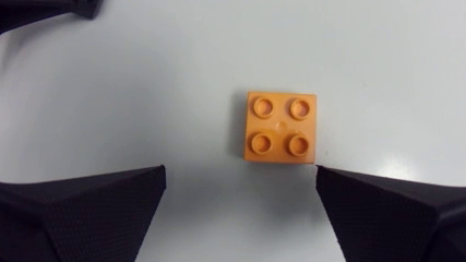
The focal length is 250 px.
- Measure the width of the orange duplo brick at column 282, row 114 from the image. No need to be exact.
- It measures about 3 centimeters.
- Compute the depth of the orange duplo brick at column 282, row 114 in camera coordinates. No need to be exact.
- Maybe 11 centimeters.
